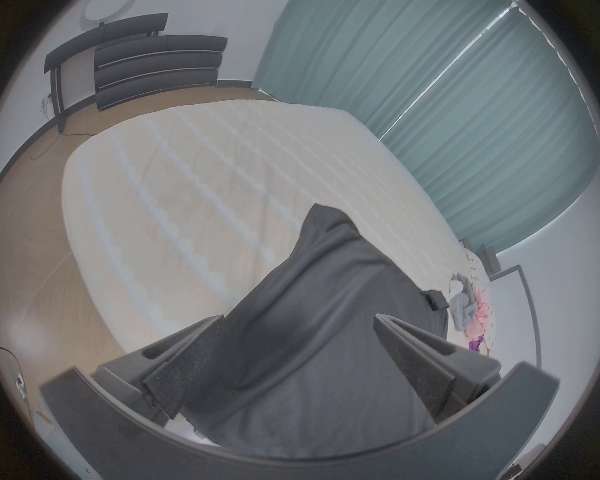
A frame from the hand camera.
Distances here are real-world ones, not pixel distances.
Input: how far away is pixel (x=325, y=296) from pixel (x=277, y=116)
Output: 534 mm.
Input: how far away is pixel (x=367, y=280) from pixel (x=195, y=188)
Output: 327 mm.
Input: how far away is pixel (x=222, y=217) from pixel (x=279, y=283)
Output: 121 mm.
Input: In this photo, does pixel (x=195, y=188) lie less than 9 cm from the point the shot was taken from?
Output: No.
